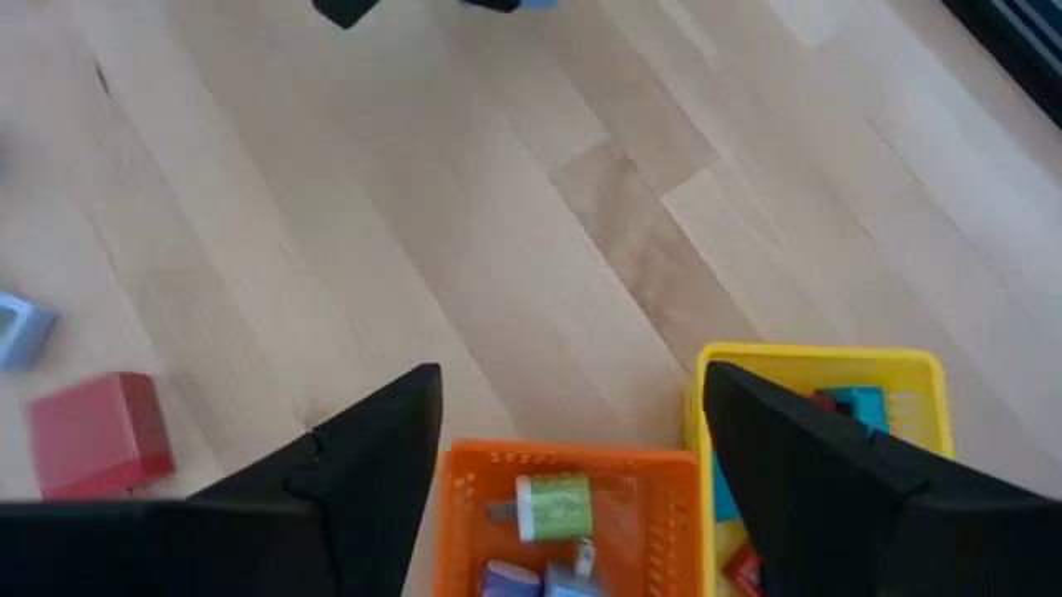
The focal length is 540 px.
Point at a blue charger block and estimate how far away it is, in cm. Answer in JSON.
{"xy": [27, 320], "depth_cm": 27.7}
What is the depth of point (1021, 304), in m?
0.310
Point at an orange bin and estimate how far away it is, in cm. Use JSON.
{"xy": [657, 498], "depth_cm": 26.5}
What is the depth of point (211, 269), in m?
0.301
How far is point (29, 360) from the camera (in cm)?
28.5
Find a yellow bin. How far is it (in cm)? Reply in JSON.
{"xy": [802, 367], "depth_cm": 25.2}
